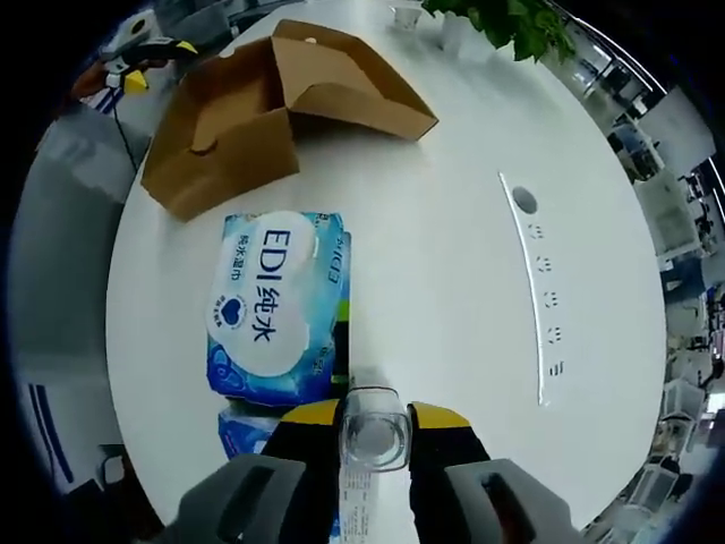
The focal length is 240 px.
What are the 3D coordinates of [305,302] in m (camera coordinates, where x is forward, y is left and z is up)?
(0.143, 0.043, -0.006)

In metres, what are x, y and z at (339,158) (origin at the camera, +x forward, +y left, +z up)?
(0.235, 0.040, 0.149)

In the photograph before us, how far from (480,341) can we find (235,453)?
0.237 m

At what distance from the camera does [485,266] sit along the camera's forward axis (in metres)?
0.227

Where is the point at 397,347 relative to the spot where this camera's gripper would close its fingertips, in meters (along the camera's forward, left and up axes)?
(0.078, -0.008, 0.007)

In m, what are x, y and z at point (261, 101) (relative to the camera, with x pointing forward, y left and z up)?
(0.244, 0.171, 0.287)

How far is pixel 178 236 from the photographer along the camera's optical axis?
0.203 meters

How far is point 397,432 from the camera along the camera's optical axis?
8.3 centimetres

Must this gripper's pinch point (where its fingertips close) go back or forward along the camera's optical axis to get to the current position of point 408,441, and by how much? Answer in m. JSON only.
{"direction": "back", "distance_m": 0.045}

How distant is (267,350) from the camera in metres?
0.130

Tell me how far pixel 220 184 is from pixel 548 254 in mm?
382

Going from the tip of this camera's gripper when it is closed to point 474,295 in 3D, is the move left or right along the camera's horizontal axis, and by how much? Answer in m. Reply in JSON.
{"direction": "right", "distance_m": 0.086}

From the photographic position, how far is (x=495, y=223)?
0.783 ft

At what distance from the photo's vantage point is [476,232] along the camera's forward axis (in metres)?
0.233

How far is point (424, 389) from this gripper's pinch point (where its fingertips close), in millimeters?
87

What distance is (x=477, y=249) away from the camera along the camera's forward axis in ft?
0.754

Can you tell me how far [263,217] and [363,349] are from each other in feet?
0.441

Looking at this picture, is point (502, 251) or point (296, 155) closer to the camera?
point (296, 155)

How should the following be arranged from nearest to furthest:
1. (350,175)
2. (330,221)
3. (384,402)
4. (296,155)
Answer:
(384,402) < (330,221) < (296,155) < (350,175)

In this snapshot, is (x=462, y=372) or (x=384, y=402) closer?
(x=384, y=402)

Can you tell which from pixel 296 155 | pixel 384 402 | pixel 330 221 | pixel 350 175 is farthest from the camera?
pixel 350 175

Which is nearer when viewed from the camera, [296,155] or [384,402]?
[384,402]

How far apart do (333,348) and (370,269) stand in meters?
0.081

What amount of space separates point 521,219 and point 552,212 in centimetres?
7.3

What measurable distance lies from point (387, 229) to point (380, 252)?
0.025 meters

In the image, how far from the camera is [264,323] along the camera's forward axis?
0.133 metres

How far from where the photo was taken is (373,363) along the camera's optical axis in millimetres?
201
